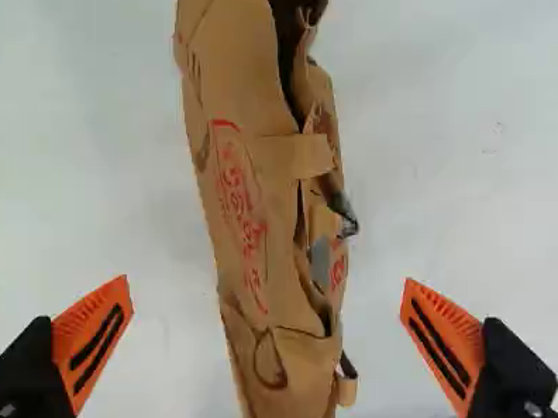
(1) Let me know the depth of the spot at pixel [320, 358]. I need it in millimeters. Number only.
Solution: 187
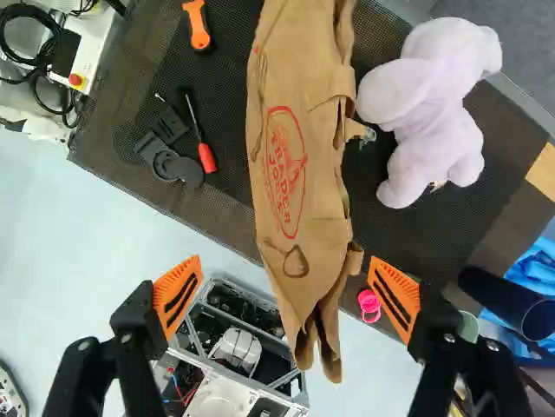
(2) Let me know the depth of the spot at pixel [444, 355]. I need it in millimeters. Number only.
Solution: 95
